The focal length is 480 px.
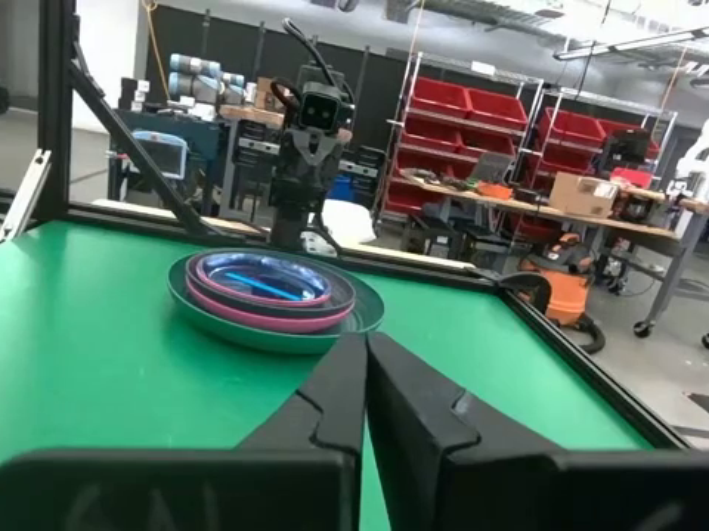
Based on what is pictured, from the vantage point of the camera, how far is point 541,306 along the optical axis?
813mm

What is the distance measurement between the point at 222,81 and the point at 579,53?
3706mm

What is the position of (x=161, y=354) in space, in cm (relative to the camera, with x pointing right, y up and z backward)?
(-17.5, -8.1, -42.1)

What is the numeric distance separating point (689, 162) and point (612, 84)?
2.235 m

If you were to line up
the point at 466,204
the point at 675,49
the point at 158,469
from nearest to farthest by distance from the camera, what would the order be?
the point at 158,469, the point at 466,204, the point at 675,49

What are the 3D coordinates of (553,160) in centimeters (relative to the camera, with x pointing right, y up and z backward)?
(154.0, 82.4, -388.3)

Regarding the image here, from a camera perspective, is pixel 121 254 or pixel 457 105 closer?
pixel 121 254

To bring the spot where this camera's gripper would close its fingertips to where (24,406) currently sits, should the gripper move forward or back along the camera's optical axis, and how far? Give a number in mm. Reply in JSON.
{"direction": "forward", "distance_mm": 206}

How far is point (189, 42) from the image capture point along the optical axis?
381.6 centimetres

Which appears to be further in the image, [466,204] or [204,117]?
[466,204]

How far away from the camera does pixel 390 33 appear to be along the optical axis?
4.596 m

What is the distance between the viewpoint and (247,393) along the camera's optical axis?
15.72 inches

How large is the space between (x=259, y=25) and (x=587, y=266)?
3.088 metres

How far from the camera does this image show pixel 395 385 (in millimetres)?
80

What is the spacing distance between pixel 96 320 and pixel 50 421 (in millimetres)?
154

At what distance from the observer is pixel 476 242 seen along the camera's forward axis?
291.9 centimetres

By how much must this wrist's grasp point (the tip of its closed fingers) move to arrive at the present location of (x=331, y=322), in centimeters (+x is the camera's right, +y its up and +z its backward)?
(-2.6, -4.0, -39.0)

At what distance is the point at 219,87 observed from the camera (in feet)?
9.052

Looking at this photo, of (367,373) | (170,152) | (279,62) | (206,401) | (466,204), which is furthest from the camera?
(279,62)

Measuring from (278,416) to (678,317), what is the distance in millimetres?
4588

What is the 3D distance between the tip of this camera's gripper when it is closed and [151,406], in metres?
0.300

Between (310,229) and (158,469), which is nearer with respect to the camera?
(158,469)

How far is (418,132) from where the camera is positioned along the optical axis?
11.862 feet

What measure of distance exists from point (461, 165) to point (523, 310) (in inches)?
120.58

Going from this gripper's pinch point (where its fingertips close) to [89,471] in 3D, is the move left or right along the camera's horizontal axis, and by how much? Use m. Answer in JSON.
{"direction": "left", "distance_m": 0.021}

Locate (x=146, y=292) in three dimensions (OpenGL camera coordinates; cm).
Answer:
(-23.7, -3.1, -52.8)

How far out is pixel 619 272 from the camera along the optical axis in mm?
3965
